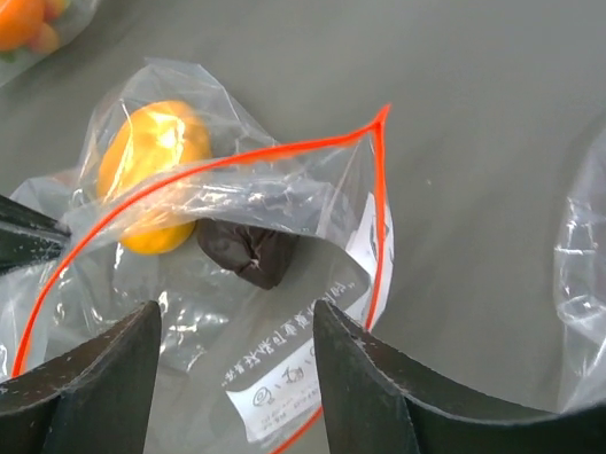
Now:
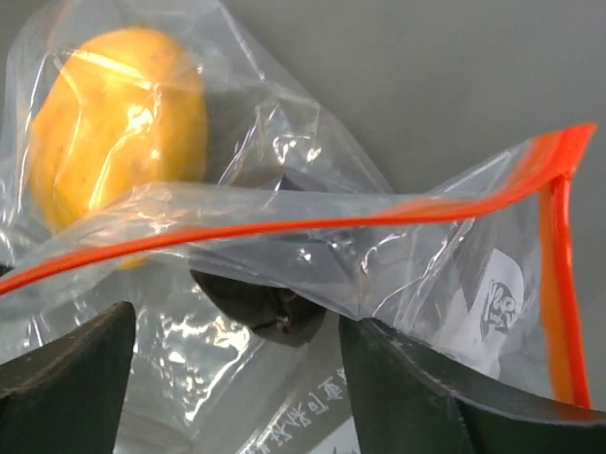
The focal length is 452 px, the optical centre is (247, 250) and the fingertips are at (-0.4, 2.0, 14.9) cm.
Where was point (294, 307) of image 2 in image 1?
[263, 254]
